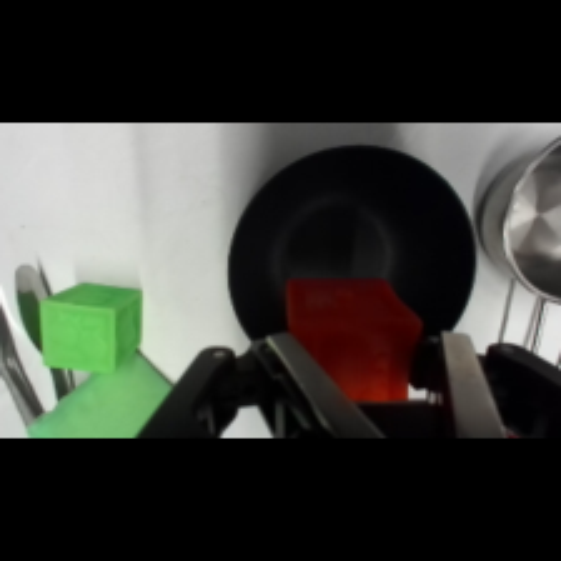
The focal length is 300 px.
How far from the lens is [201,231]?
0.270 m

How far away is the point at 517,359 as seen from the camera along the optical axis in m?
0.101

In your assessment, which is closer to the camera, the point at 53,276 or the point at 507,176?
the point at 507,176

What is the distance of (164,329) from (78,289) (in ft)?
0.260

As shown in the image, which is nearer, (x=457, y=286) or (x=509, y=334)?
(x=457, y=286)

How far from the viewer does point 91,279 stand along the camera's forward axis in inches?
10.95

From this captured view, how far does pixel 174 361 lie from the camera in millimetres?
299

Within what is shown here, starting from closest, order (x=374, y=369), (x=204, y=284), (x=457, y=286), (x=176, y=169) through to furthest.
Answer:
(x=374, y=369) → (x=457, y=286) → (x=176, y=169) → (x=204, y=284)

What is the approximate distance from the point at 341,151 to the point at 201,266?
0.506 feet

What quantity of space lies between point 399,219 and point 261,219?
11.9cm

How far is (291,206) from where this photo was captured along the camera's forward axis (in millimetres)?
256

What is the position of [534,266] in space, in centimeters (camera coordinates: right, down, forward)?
(22.8, -1.6, 27.2)

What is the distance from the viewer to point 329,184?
249mm

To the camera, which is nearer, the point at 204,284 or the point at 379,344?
the point at 379,344

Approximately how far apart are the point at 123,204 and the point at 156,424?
238mm

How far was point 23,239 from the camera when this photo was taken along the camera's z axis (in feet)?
0.883

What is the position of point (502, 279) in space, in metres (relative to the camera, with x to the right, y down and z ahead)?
(0.208, -0.005, 0.286)

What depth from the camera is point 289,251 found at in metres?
0.272

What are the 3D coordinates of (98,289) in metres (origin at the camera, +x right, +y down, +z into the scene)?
(-0.163, 0.004, 0.269)

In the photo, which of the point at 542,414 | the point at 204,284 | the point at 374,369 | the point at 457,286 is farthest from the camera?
the point at 204,284

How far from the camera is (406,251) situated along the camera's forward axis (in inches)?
10.54

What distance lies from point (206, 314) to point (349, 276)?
139 millimetres

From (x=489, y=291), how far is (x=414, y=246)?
95mm
